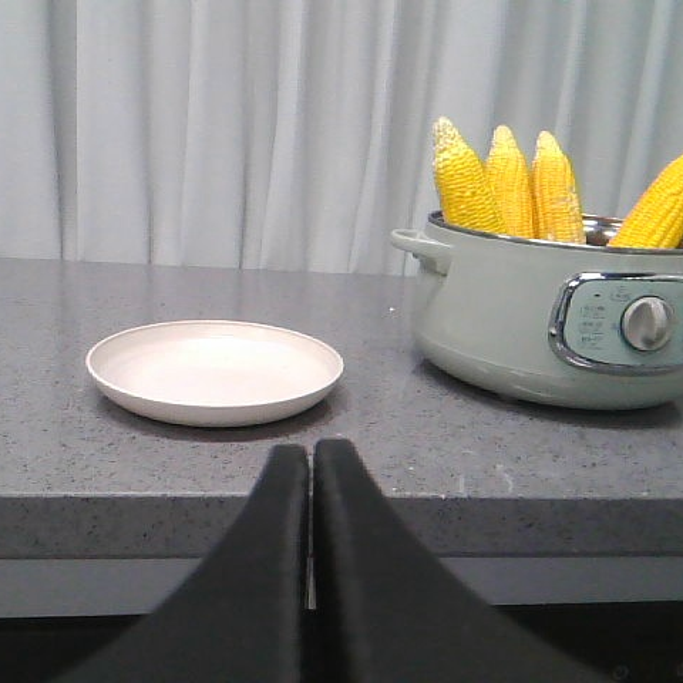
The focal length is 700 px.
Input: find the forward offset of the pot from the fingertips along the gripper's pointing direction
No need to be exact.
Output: roughly 363 mm
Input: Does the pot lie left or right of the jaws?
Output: right
